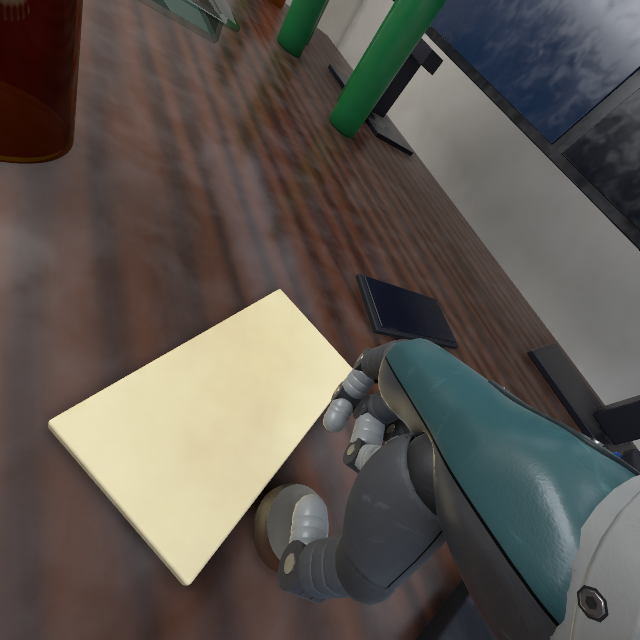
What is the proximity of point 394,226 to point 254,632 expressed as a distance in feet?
1.908

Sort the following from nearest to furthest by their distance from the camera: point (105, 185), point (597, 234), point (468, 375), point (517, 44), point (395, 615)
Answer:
1. point (468, 375)
2. point (395, 615)
3. point (105, 185)
4. point (517, 44)
5. point (597, 234)

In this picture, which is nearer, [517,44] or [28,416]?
[28,416]

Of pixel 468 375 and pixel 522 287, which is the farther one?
pixel 522 287

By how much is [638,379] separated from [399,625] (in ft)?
4.832

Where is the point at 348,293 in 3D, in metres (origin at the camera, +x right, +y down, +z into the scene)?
(0.035, -0.033, 0.391)

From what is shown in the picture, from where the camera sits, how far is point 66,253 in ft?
0.726

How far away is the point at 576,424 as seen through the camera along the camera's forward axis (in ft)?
1.887

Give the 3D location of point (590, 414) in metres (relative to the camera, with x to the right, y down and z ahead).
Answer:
(0.523, 0.183, 0.608)

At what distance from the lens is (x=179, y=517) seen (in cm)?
16.9

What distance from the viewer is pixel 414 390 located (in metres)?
0.106

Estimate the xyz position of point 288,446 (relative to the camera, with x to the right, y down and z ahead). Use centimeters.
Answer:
(-2.3, 9.1, 22.6)

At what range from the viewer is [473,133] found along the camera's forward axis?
5.158ft

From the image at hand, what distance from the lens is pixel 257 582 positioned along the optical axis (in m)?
0.181

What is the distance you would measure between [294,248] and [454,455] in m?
0.330

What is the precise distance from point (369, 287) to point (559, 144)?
0.588 metres

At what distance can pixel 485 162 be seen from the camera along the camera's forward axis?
1.535m

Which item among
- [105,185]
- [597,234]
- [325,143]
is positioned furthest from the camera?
[597,234]

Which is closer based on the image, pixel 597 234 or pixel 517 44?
pixel 517 44

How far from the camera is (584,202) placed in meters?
1.262

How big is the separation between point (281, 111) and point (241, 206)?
34.9 centimetres

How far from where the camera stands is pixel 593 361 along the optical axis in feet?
4.124

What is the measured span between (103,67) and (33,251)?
11.50 inches
